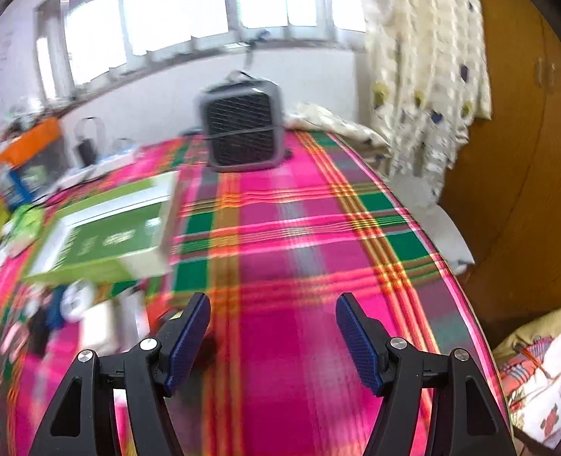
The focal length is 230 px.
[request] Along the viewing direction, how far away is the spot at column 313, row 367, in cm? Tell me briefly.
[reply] Roughly 13.5 cm.
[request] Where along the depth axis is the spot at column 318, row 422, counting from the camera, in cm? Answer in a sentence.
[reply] It's 10.5 cm away.
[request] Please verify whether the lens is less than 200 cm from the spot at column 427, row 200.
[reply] yes
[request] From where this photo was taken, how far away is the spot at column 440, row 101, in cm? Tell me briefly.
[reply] Around 54.8 cm.
